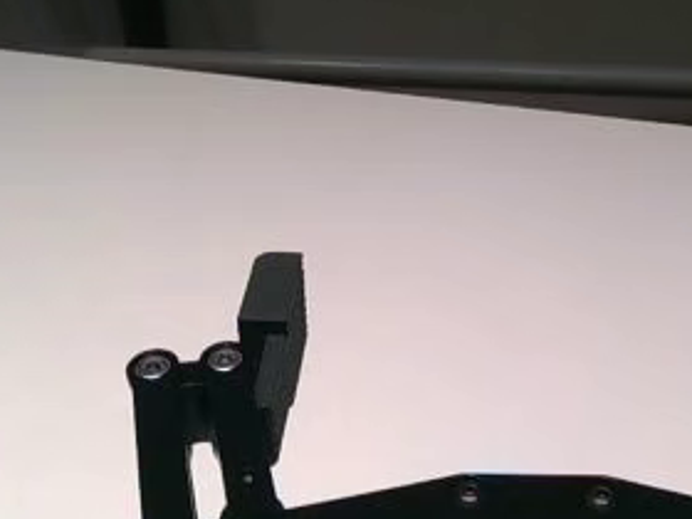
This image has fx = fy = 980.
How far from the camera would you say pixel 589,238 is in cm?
Close to 36.4 centimetres.

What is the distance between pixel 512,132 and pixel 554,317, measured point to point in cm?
The distance is about 13.2 centimetres.

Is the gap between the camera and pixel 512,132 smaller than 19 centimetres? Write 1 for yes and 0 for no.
0

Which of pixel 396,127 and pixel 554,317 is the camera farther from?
Pixel 396,127 is deeper.

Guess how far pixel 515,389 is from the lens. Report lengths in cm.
The camera is 30.1 centimetres from pixel 515,389.

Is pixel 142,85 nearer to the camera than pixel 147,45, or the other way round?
The closer one is pixel 142,85.

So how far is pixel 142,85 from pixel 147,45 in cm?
The distance is about 61.7 centimetres.

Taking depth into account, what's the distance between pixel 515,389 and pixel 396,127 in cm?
Just about 17.5 centimetres.

